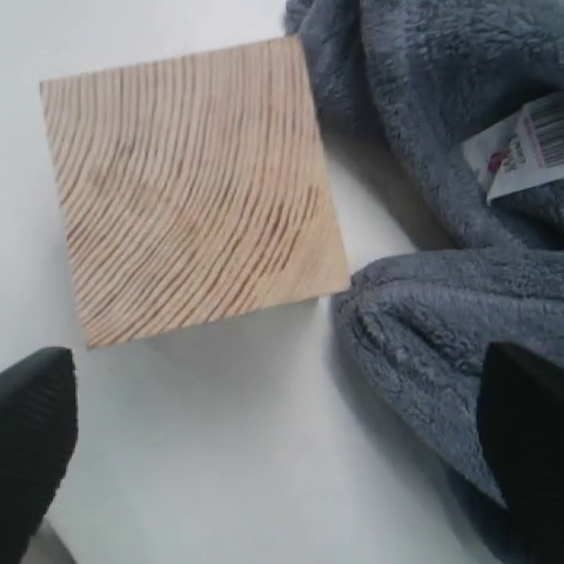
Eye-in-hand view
- fingertip offset to the cube (mm): left 25, up 31, forward 66
